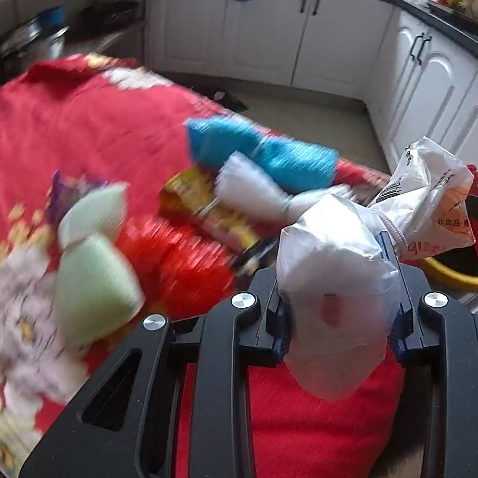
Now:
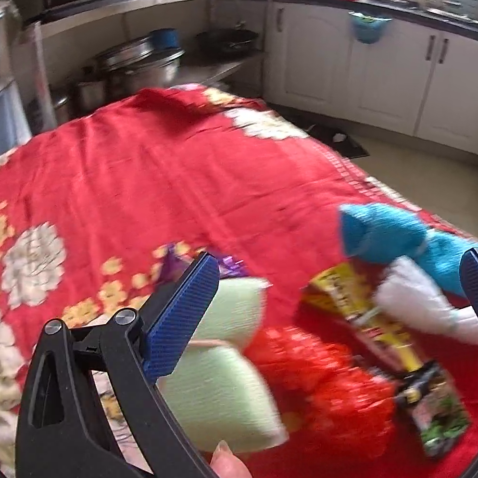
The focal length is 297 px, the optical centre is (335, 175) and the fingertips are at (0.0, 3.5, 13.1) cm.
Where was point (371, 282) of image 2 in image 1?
[212, 179]
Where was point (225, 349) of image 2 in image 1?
[94, 240]
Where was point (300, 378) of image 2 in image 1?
[154, 255]
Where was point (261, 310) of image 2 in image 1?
[122, 209]
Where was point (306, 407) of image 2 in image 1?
[160, 278]
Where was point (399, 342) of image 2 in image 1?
[239, 226]
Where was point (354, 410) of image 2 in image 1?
[193, 271]
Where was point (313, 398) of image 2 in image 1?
[162, 268]
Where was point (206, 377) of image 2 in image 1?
[82, 264]
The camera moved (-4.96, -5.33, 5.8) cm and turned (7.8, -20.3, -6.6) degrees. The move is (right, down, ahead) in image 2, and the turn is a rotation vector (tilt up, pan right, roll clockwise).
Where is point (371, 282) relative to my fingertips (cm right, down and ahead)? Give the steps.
Match in image 1: (212, 179)
Lens distortion: too large to triangulate
Depth ≈ 23.8 cm
Right of the camera ≈ 3.1 cm
Down from the camera ≈ 9.1 cm
Offset = (right, down, depth) − fingertips = (3.1, 9.1, 23.8) − (0.0, 3.5, 13.1) = (3.1, 5.6, 10.7) cm
Between the fingers? no
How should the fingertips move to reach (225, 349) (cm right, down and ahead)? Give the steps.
Match in image 1: (94, 240)
Lens distortion: too large to triangulate
Depth ≈ 15.1 cm
Right of the camera ≈ -6.8 cm
Down from the camera ≈ 10.8 cm
Offset = (right, down, depth) − fingertips = (-6.8, 10.8, 15.1) − (0.0, 3.5, 13.1) = (-6.8, 7.3, 2.0) cm
Between the fingers? no
